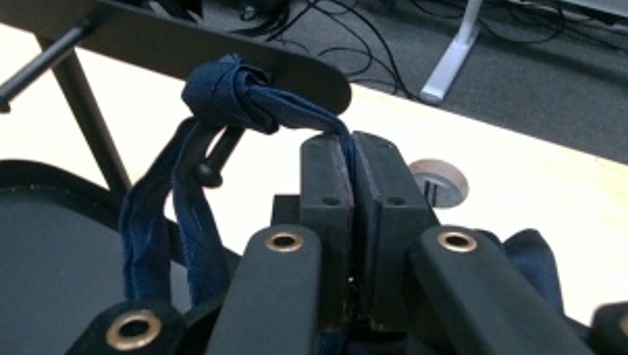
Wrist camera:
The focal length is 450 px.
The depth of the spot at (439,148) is 0.371 meters.
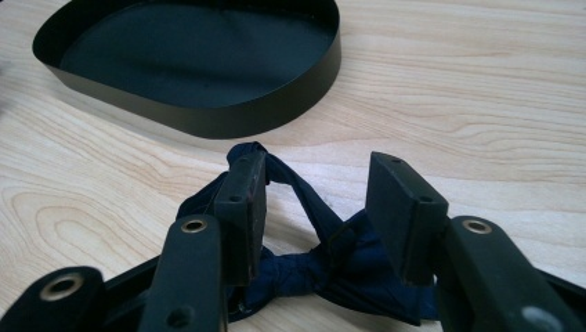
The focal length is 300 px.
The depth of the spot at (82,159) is 0.216 meters.
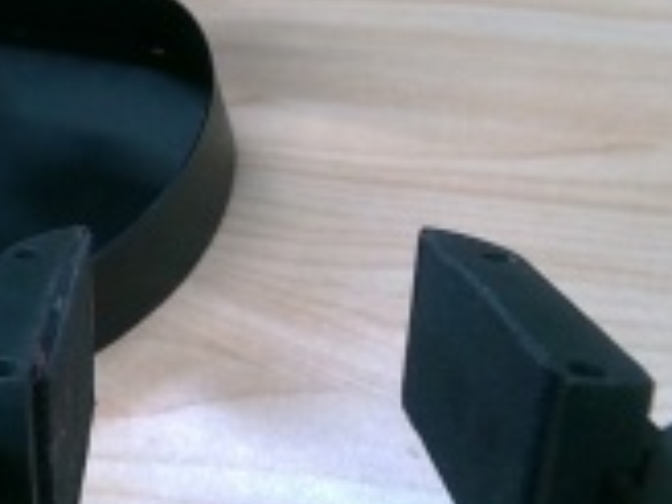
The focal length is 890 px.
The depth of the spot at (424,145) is 0.264 meters.
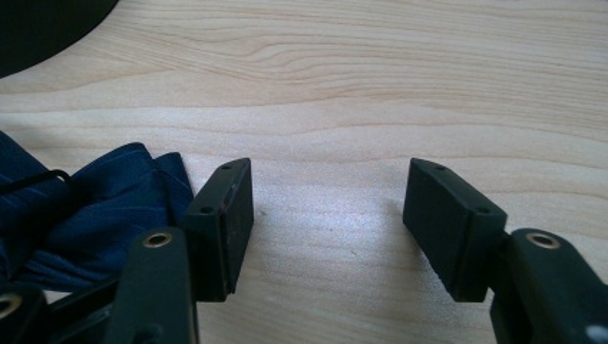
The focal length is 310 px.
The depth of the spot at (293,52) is 0.150 meters.
